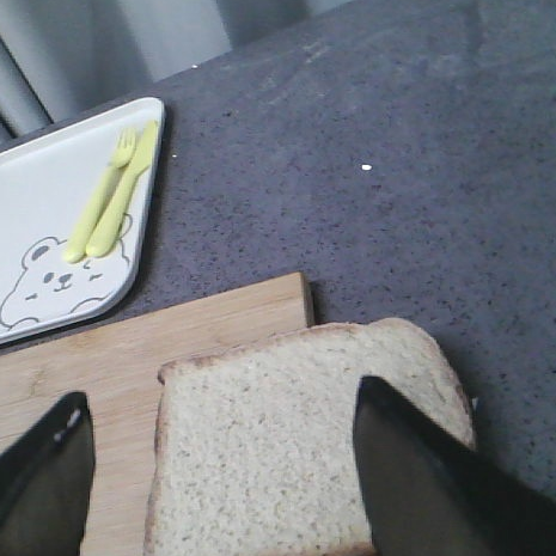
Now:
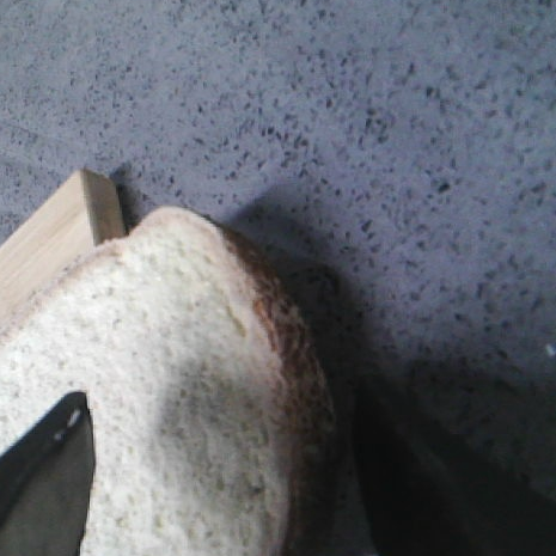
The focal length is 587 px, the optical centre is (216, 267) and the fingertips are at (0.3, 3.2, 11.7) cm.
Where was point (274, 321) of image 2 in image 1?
[466, 399]
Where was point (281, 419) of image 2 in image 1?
[466, 448]
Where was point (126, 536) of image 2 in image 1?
[337, 487]
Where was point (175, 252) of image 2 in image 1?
[400, 344]
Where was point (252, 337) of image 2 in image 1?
[452, 403]
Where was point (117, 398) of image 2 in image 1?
[340, 411]
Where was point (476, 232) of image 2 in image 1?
out of view
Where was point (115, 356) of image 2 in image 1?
[342, 387]
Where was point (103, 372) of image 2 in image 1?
[331, 394]
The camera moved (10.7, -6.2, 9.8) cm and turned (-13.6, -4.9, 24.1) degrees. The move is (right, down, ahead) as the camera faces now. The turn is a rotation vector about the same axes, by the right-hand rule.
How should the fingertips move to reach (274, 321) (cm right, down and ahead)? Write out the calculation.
Same point in image 1: (466, 399)
Lens distortion: small
Corrected for the turn = (466, 399) rotated by (13.6, 4.9, -24.1) degrees = (530, 136)
Parallax in x = 530 - 274 = 256 px
Pixels from centre = 530 - 216 = 314 px
Depth = (focal length * move right - pixels from centre * move ahead) / parallax = (587 * 10.7 - 314 * 9.8) / 256 = (6280.9 - 3077.2) / 256 = 3203.7 / 256 = 12.5 cm
Right of the camera = (x - centre x) * depth / focal length = (274 - 216) * 12.5 / 587 = 1.2 cm
Down from the camera = (y - centre y) * depth / focal length = (321 - 267) * 12.5 / 587 = 1.1 cm
Offset = (right, down, depth) - fingertips = (1.2, 1.1, 12.5) - (0.3, 3.2, 11.7) = (0.9, -2.1, 0.8) cm
Between the fingers? no
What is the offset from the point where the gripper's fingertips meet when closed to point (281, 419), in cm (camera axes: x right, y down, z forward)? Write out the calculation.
Same point in image 1: (466, 448)
Lens distortion: small
Corrected for the turn = (466, 448) rotated by (13.6, 4.9, -24.1) degrees = (545, 183)
Parallax in x = 545 - 281 = 264 px
Pixels from centre = 545 - 216 = 329 px
Depth = (focal length * move right - pixels from centre * move ahead) / parallax = (587 * 10.7 - 329 * 9.8) / 264 = (6280.9 - 3224.2) / 264 = 3056.7 / 264 = 11.6 cm
Right of the camera = (x - centre x) * depth / focal length = (281 - 216) * 11.6 / 587 = 1.3 cm
Down from the camera = (y - centre y) * depth / focal length = (419 - 267) * 11.6 / 587 = 3.0 cm
Offset = (right, down, depth) - fingertips = (1.3, 3.0, 11.6) - (0.3, 3.2, 11.7) = (1.0, -0.2, -0.1) cm
Between the fingers? yes
